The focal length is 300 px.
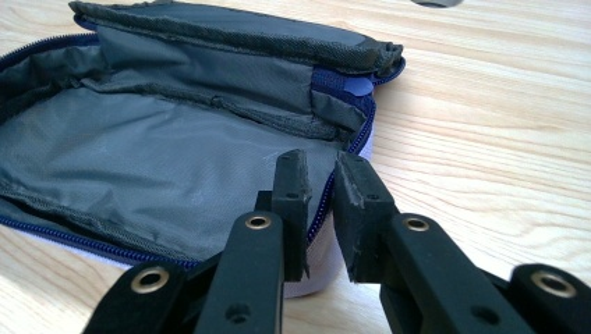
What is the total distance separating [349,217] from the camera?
0.266 feet

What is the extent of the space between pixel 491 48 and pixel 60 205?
0.292m

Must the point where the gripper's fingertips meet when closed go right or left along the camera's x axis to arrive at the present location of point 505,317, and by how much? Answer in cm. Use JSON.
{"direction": "right", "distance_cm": 2.4}

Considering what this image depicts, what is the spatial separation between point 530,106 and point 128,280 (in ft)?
0.734

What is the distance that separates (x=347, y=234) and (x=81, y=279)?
0.124m

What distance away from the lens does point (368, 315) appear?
11.8 centimetres

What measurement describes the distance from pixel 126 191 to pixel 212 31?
99 mm

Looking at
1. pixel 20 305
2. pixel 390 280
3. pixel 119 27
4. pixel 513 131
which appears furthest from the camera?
pixel 119 27

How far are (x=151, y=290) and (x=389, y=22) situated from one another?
26.5 cm

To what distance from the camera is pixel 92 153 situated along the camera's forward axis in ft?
0.559

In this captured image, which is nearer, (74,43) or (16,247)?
(16,247)

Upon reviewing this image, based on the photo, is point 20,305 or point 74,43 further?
point 74,43

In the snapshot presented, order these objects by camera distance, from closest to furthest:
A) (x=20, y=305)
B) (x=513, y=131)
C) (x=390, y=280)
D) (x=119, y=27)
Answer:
1. (x=390, y=280)
2. (x=20, y=305)
3. (x=513, y=131)
4. (x=119, y=27)

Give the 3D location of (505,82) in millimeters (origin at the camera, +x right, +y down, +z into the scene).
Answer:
(138, -55, 198)

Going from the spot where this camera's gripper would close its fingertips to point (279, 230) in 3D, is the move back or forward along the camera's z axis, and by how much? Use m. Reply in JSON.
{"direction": "back", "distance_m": 0.043}

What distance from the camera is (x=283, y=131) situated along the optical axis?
0.575 ft

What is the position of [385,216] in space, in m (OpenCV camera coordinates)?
(0.022, 0.012, 0.075)

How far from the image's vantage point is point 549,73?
20.2 centimetres

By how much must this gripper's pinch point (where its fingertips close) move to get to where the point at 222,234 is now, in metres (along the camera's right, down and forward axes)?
(-0.039, 0.022, 0.015)

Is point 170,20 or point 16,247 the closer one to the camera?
point 16,247

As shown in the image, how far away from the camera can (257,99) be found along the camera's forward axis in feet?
0.595

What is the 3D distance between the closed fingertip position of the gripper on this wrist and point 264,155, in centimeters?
6.0

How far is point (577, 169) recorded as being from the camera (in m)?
0.154

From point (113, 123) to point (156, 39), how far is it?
58 millimetres

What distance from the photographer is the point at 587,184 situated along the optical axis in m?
0.148

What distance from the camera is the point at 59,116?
19.0 cm

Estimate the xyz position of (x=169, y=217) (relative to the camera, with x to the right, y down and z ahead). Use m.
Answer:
(-0.057, 0.023, 0.137)
